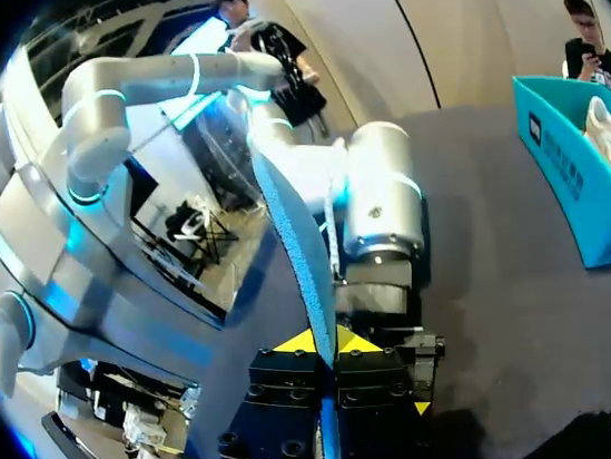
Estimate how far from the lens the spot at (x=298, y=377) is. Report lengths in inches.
2.9in.
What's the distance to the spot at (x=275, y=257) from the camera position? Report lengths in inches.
19.7in.
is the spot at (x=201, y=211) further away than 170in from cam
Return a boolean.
False
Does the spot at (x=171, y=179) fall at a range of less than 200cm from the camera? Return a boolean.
False
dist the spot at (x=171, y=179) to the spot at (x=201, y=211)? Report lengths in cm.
91.4cm.
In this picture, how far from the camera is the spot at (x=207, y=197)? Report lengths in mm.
2996mm.
